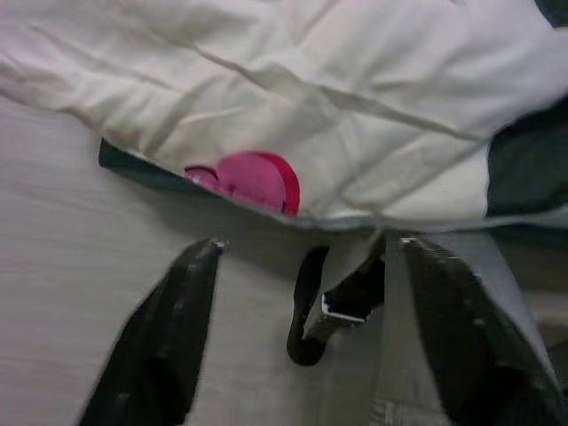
So how far away from us is the spot at (124,28) in this picture (cm)? Roughly is fine.
20 centimeters

Would the spot at (296,190) be more than 37 centimeters from the camera in this shot? Reply YES or NO.
NO

is the spot at (108,281) nearer to camera compared to the spot at (439,144)
Reply YES or NO.
NO

Which lies at a shorter distance from the camera: the spot at (203,113) or the spot at (67,216)?
the spot at (203,113)

Work out how far the spot at (330,151) is from the camera's viewpoint. Answer in cm. Roughly is fine.
20 centimeters

how far apart the spot at (124,28) and the spot at (330,151)
Answer in cm. Roughly is fine.
13 centimeters

Checking: how far is the spot at (203,113) from the spot at (108,281) (cm)? Roughly is fine.
49 centimeters

